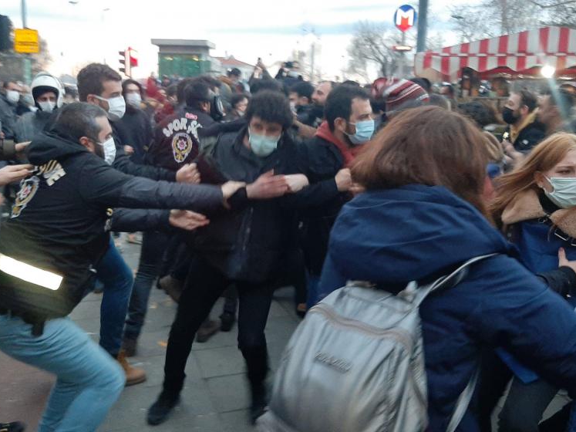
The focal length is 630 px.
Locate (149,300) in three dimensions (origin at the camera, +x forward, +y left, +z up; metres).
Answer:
(6.19, 1.36, -0.83)

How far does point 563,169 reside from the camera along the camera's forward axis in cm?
286

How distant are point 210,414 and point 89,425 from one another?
1.14 m

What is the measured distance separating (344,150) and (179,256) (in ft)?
7.02

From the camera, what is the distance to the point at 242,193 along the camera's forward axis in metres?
3.15

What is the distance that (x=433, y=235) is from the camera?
5.12 feet

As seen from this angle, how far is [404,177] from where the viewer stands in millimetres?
1729

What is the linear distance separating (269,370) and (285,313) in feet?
5.82

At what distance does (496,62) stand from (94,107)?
39.1 ft

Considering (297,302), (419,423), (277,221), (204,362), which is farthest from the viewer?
(297,302)

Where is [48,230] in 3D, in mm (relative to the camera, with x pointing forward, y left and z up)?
(2806, 1067, -63)

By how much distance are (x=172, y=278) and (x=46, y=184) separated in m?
2.56

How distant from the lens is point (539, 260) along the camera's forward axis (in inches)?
110

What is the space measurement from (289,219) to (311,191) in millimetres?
216

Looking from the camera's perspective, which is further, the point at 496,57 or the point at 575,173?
the point at 496,57

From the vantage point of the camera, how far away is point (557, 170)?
287cm

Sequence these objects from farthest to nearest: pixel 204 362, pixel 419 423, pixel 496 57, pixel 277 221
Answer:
pixel 496 57
pixel 204 362
pixel 277 221
pixel 419 423

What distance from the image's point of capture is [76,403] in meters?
2.85

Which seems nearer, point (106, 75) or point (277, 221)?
point (277, 221)

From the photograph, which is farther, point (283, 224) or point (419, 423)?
point (283, 224)

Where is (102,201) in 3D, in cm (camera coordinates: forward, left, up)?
(282, 83, 6)

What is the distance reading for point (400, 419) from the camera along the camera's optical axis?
153cm

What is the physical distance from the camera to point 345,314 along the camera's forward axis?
5.45ft
